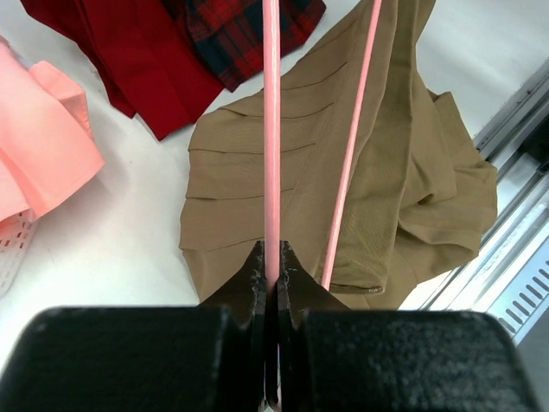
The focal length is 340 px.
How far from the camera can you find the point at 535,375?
1.021ft

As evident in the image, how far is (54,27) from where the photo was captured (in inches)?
14.43

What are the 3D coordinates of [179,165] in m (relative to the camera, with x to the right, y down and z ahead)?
(-0.109, -0.046, 0.390)

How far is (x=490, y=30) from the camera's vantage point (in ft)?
1.396

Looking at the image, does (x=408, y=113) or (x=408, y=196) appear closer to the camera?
(x=408, y=113)

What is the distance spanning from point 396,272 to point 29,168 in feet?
1.092

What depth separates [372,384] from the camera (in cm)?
3.0

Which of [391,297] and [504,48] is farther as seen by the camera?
[504,48]

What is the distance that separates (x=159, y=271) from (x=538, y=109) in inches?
18.44

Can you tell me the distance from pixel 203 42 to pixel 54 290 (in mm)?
316

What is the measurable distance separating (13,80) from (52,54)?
0.202 m

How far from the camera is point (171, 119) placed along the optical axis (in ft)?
1.272

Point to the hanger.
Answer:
(271,128)

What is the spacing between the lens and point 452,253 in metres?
0.325

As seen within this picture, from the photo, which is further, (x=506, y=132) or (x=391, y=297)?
(x=506, y=132)

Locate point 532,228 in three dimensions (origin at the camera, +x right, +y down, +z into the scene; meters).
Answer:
(0.271, 0.023, 0.350)

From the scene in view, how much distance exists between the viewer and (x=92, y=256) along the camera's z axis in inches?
14.32

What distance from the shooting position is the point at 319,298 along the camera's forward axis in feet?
0.278
